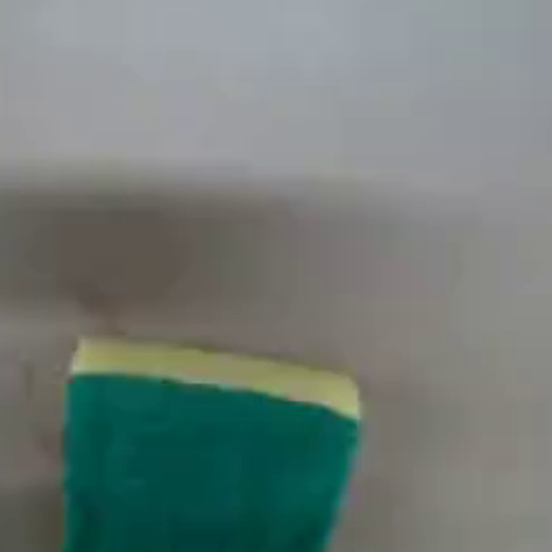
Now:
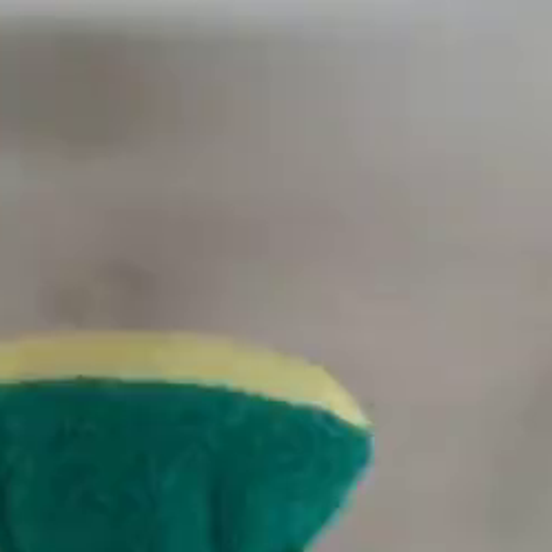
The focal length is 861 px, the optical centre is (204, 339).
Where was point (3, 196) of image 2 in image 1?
[289, 355]
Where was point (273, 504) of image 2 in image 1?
moved
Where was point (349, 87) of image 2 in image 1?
out of view
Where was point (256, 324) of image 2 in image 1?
[540, 509]
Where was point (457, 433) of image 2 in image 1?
out of view
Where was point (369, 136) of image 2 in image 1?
out of view
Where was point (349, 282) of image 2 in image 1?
out of view
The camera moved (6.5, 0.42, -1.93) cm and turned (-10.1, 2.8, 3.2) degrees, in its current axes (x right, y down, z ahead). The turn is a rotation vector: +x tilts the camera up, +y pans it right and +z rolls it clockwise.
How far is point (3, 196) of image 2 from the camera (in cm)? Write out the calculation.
Match in image 1: (289, 355)
Lens distortion: small
Without the rotation = (289, 355) rotated by (10.1, -2.8, -3.2) degrees = (244, 199)
Parallax in x = 244 − 3 = 241 px
Pixels from centre = 244 − 204 = 40 px
Depth = (focal length × move right − pixels from centre × move ahead) ÷ parallax = (861 × 6.5 − 40 × (-1.93)) ÷ 241 = (5596.5 − (-77.2)) ÷ 241 = 5673.7 ÷ 241 = 23.5 cm
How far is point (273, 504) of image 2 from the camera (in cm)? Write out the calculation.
Match in image 1: it moved, so can't triangulate
Estimated depth ≈ 12.0 cm
